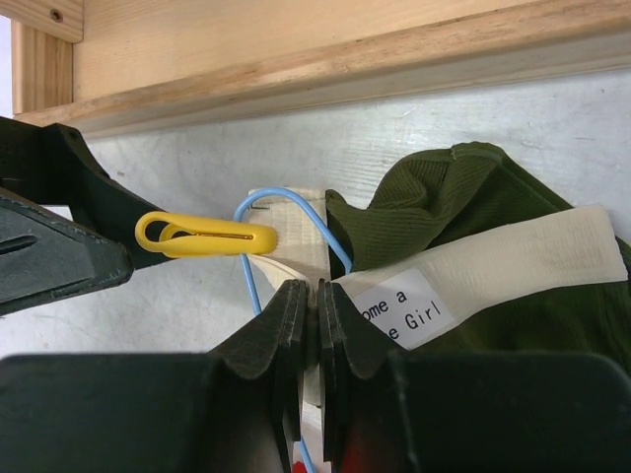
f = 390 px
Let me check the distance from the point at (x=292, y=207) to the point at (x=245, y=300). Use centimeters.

Around 14 centimeters.

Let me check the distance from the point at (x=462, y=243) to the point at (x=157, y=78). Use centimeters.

Around 29 centimeters.

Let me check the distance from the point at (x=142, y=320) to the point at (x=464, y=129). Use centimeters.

Around 31 centimeters.

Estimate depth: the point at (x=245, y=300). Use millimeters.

Around 297 millimeters.

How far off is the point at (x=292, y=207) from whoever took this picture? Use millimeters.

Around 174 millimeters.

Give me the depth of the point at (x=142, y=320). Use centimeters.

Around 35 centimeters.

